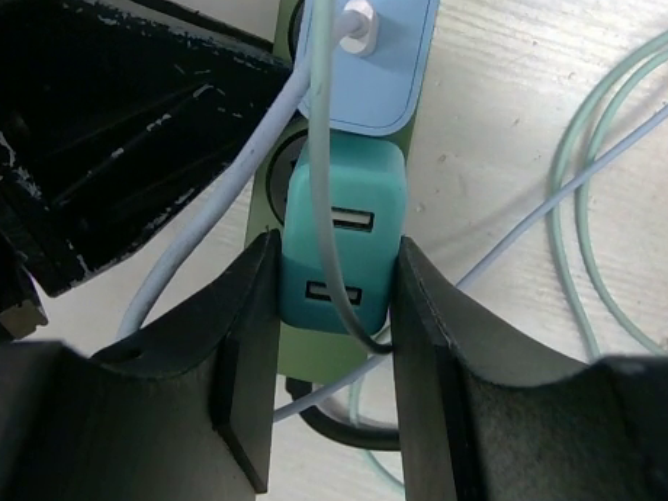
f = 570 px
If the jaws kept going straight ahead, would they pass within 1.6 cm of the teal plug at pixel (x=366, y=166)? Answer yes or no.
No.
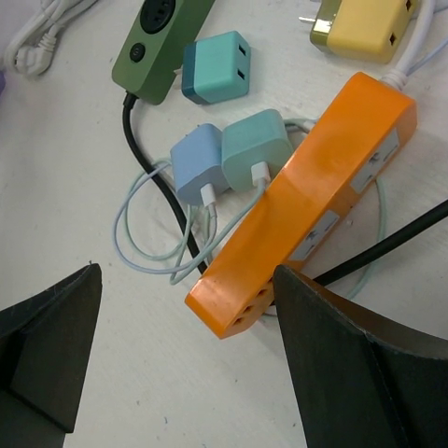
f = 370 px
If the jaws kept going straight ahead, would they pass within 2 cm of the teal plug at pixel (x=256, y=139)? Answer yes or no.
No.
